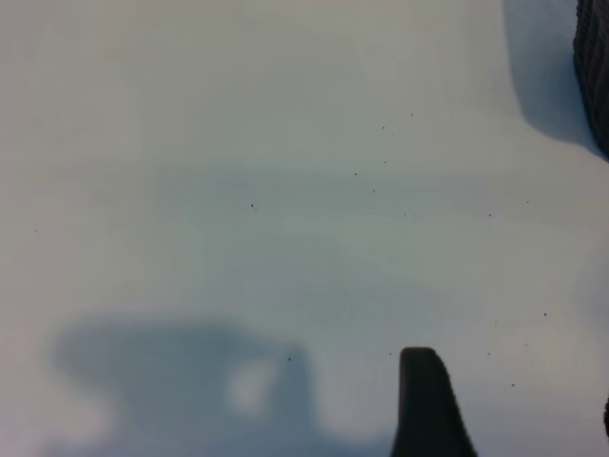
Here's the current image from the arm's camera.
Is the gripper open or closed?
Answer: Open
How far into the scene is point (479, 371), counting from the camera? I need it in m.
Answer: 0.303
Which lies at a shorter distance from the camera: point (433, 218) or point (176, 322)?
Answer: point (176, 322)
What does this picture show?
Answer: A pale, speckled surface with soft shadows on it, a dark textured object partly in view at the top right, and black gripper fingers at the lower edge and right side.
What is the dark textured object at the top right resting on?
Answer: A pale, flat surface
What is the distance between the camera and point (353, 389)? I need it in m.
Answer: 0.294
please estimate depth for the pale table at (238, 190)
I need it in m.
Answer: 0.358
